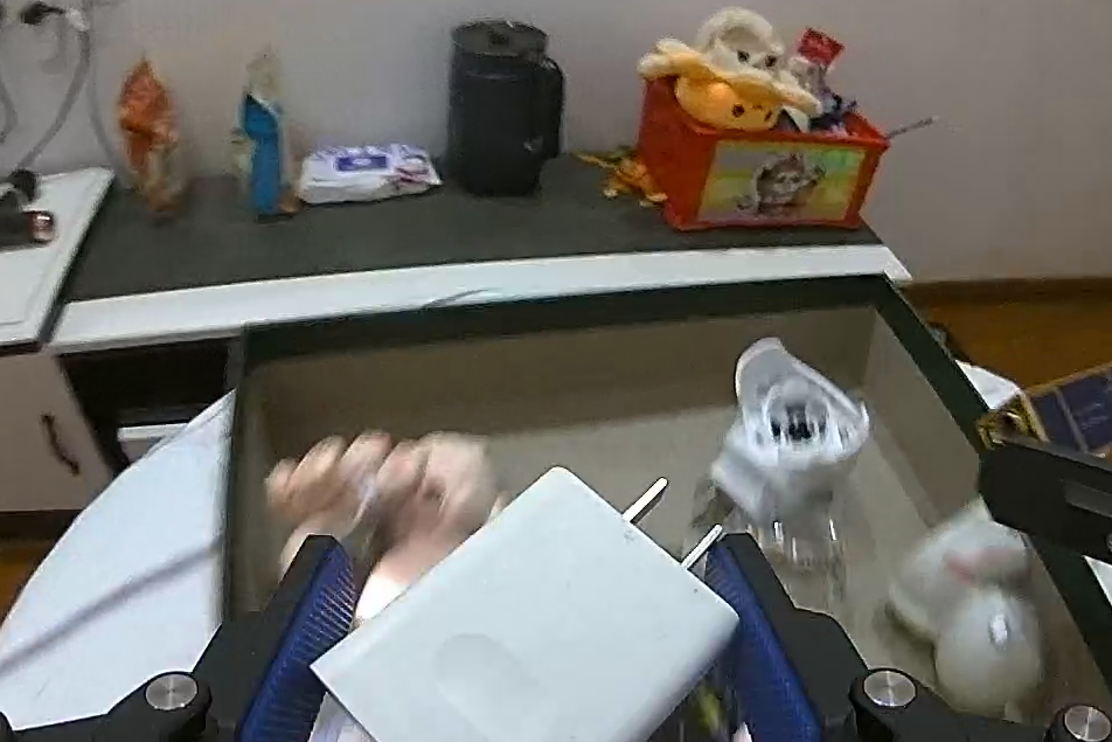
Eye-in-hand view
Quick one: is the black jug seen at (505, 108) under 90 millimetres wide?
no
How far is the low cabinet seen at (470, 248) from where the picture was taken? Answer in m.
approx. 0.911 metres
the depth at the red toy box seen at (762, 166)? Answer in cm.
approx. 92.6 centimetres
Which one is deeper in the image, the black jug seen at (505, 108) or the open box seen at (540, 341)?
the black jug
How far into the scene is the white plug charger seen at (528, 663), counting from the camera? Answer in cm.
approx. 9.1 centimetres
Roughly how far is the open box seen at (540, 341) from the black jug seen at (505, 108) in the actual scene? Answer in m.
approx. 0.697 metres
